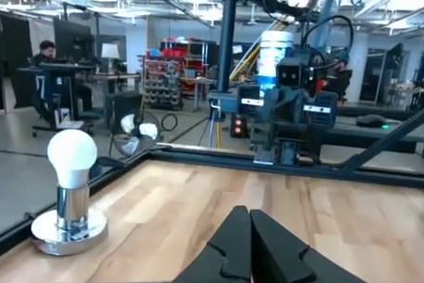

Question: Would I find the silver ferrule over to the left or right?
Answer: Left

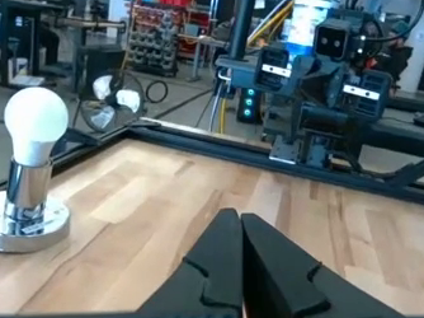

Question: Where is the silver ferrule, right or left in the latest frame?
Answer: Left

